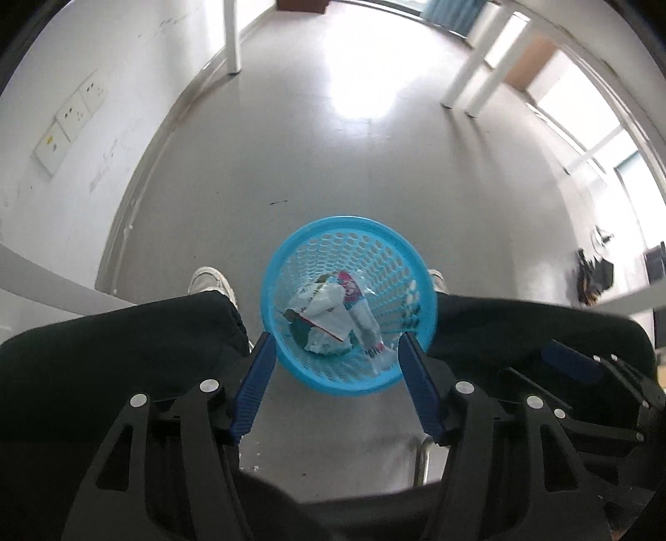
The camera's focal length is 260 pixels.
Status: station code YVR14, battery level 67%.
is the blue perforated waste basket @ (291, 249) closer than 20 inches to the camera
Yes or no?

Yes.

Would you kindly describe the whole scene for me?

A wide-angle view looks down on a person's dark-clothed legs and light shoes, with a blue basket holding crumpled litter between them. Dark gripper fingers reach in from the bottom edge. Around them is a grey floor, a white wall with sockets on the left, and bright light coming in from the far side and the right.

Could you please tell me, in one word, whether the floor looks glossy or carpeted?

Glossy

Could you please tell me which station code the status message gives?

The station code given is YVR14.

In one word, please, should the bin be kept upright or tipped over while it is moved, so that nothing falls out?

Upright

